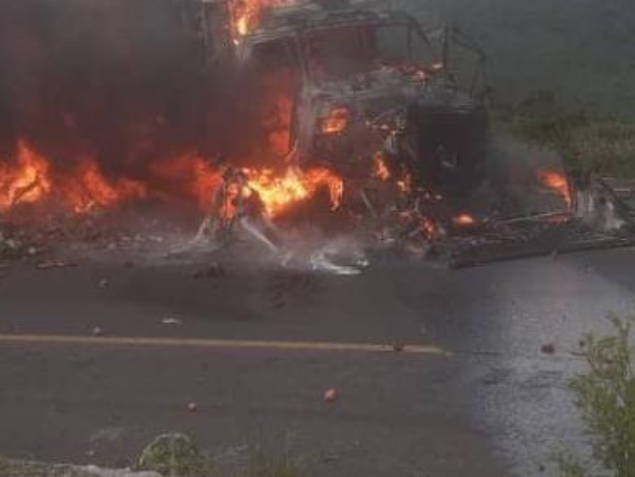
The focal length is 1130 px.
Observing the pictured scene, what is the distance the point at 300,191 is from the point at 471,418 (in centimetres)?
526

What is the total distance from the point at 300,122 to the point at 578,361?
16.3 ft

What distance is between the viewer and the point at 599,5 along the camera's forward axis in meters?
56.2

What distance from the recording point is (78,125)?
13.2 meters

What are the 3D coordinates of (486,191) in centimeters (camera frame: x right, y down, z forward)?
(165, -46, 1104)

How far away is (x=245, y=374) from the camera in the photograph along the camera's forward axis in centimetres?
720

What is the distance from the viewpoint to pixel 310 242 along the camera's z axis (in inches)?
417

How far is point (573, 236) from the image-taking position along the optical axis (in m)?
10.2

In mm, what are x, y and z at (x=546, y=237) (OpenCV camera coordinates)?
(2075, -8, 10205)

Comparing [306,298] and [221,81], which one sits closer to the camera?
[306,298]

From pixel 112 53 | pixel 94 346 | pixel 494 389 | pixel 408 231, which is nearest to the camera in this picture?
pixel 494 389

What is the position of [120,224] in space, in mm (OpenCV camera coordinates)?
(-2098, -154, 12181)

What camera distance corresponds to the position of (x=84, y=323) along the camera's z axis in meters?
8.80

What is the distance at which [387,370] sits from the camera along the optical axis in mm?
7042

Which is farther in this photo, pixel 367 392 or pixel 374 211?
pixel 374 211

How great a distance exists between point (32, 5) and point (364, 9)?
4.29m

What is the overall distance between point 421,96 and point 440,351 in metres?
4.18

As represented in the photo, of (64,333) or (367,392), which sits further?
(64,333)

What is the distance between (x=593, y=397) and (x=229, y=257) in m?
6.97

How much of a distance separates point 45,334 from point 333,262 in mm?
2637

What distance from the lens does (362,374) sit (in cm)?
700

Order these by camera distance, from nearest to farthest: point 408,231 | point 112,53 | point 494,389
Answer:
point 494,389, point 408,231, point 112,53

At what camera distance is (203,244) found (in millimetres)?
11078
